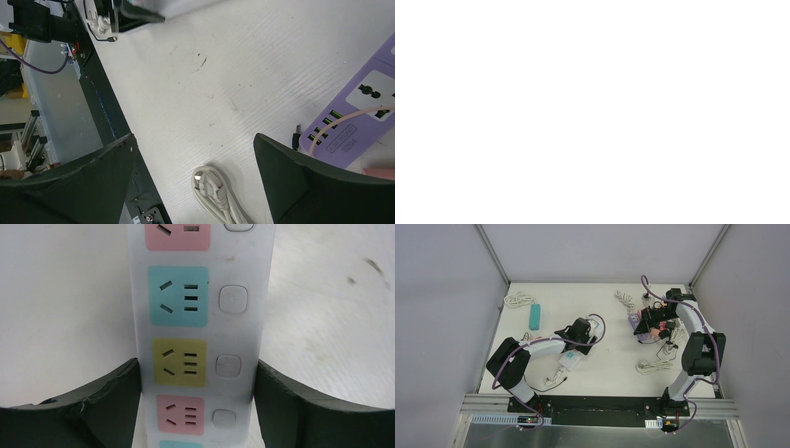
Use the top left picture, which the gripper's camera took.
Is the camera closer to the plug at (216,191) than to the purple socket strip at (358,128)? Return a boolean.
false
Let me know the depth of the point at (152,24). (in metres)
0.374 metres
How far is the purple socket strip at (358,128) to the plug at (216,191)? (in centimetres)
17.9 centimetres
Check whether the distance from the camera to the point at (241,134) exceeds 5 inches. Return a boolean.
true
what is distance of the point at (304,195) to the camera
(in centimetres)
8.2 centimetres
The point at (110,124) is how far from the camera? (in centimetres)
48.7 centimetres
